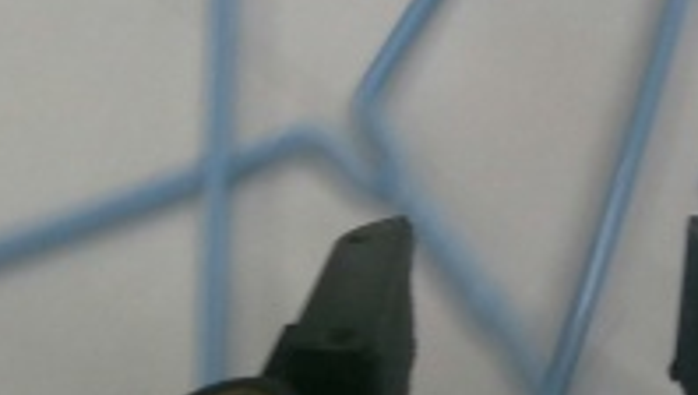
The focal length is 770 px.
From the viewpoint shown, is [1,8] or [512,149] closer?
[512,149]

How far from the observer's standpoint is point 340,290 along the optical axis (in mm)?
84

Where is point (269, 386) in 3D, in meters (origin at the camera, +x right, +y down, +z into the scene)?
(-0.007, 0.018, 0.074)

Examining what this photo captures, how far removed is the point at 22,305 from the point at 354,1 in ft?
0.306

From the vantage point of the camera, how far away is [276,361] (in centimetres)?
7.7

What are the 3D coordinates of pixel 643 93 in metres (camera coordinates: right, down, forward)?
(0.061, -0.022, 0.153)

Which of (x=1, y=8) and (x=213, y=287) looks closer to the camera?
(x=213, y=287)

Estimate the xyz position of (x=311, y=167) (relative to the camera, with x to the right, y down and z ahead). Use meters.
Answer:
(-0.007, -0.006, 0.163)

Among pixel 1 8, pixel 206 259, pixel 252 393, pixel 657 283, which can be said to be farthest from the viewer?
pixel 1 8

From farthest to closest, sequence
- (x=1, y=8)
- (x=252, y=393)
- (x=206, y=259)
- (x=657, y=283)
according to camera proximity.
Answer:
(x=1, y=8)
(x=206, y=259)
(x=657, y=283)
(x=252, y=393)

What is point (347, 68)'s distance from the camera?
6.64 inches

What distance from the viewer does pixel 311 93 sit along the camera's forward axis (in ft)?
0.553

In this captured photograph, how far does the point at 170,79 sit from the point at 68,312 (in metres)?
0.053

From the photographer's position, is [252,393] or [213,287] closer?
[252,393]

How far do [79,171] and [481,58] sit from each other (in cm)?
8.8

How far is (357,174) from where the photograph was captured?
0.525 feet

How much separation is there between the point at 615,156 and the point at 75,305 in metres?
0.113

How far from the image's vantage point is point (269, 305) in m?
0.155

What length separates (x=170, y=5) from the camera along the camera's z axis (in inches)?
7.18

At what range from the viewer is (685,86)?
0.152 metres

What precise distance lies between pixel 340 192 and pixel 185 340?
4.2 centimetres

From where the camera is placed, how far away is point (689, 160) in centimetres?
14.7

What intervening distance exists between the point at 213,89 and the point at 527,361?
8.8 centimetres
